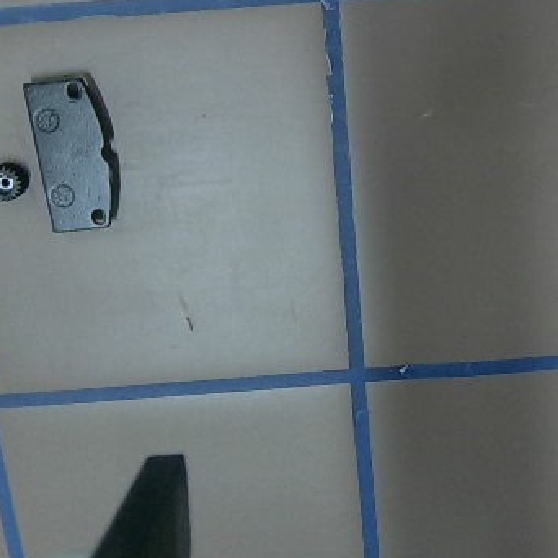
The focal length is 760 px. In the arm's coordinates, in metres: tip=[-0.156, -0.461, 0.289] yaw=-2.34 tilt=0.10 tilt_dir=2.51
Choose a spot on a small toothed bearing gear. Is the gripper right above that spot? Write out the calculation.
Small toothed bearing gear: pixel (10, 177)
Going straight down, the gripper lands at: (370, 186)
Offset right in the picture ≈ -0.210 m
Offset up in the picture ≈ 0.013 m
Picture right, in the arm's axes = (cos(yaw), sin(yaw)) = (cos(-2.34), sin(-2.34)) = (-0.696, -0.718)
Picture up, in the arm's axes = (-sin(yaw), cos(yaw)) = (0.718, -0.696)
Move = offset right * picture right + offset up * picture up = -0.210 * (-0.696, -0.718) + 0.013 * (0.718, -0.696) = (0.155, 0.142) m
New position = tip + move = (-0.156, -0.461) + (0.155, 0.142) = (-0.001, -0.319) m
Length of the move = sqrt(0.155^2 + 0.142^2) = 0.210 m
Lined up (within 0.02 m)? 0.210 >= 0.02, so no
